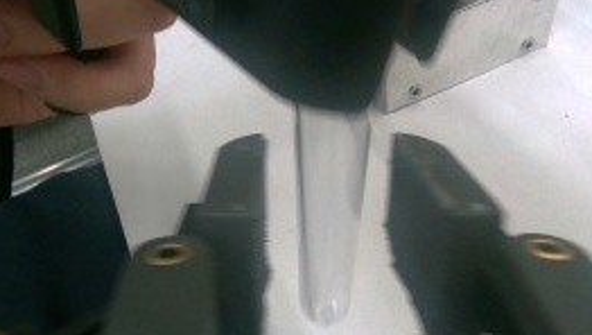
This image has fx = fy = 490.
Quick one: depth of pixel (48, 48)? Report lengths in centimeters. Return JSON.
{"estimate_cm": 13.6}
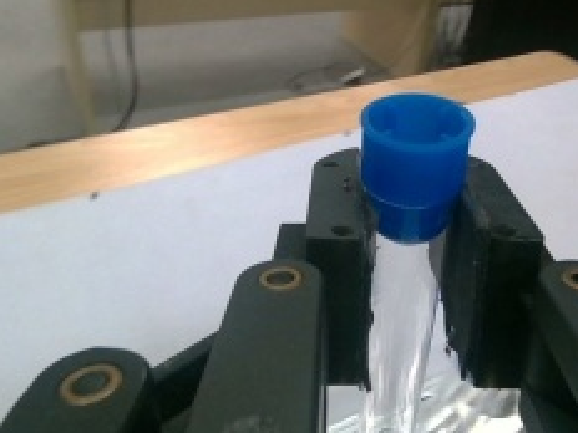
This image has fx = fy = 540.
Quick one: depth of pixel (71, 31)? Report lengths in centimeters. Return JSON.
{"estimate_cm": 145.3}
